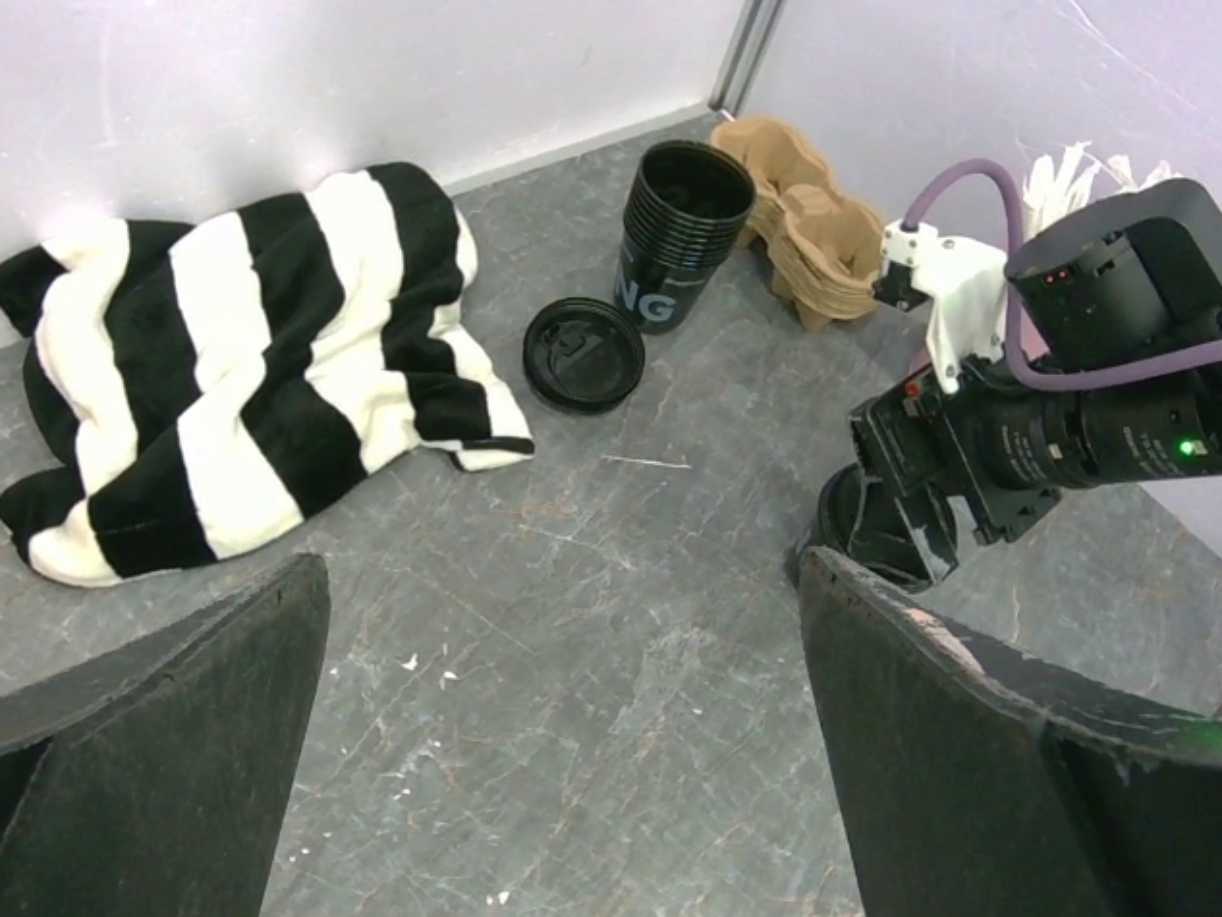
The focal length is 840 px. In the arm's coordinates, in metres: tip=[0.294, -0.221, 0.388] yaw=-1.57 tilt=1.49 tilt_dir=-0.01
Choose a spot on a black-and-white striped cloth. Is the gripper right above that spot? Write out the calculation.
Black-and-white striped cloth: at (253, 358)
Spot straight below the gripper: (450, 891)
Error right in the picture ≈ -0.153 m
Error up in the picture ≈ 0.295 m
Picture right, in the arm's axes = (cos(yaw), sin(yaw)) = (cos(-1.57), sin(-1.57)) = (0.001, -1.000)
Picture up, in the arm's axes = (-sin(yaw), cos(yaw)) = (1.000, 0.001)
Move = error right × picture right + error up × picture up = -0.153 × (0.001, -1.000) + 0.295 × (1.000, 0.001) = (0.295, 0.153) m
Goal = tip + move = (0.294, -0.221) + (0.295, 0.153) = (0.589, -0.068) m
Length of the move = √(0.295² + 0.153²) = 0.332 m
Lined up (within 0.02 m)? 0.332 ≥ 0.02, so no
